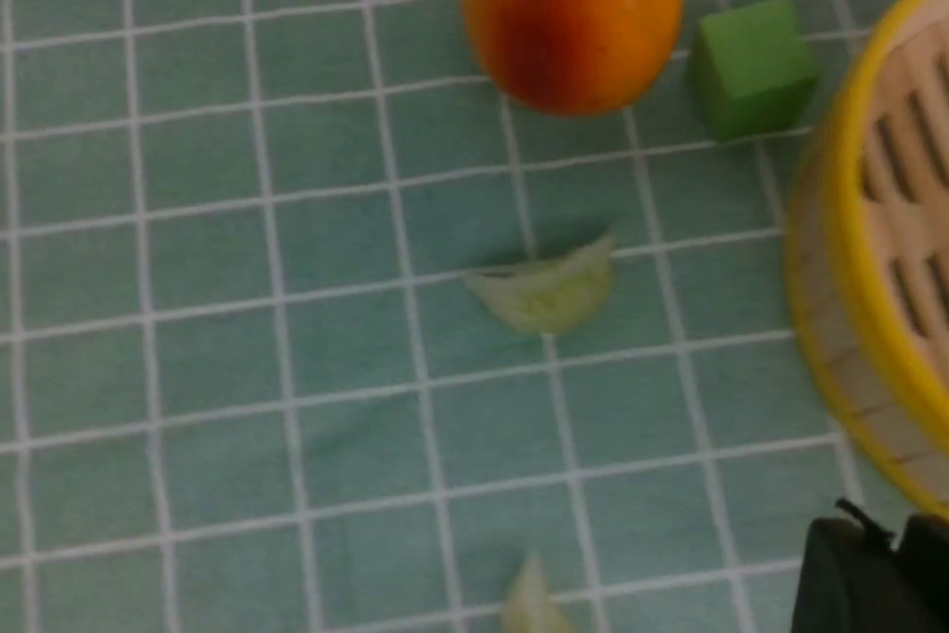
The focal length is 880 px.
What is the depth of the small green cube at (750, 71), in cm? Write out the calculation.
Actual size ≈ 4.7 cm
Endpoints: (690, 87), (812, 55)
Apparent size = √((812 - 690)² + (87 - 55)²) = 126 px
Distance from the camera = focal length · actual size / apparent size = 880 · 4.7 / 126 = 32.8 cm
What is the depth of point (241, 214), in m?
0.340
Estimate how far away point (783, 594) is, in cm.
30.1
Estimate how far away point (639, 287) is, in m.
0.332
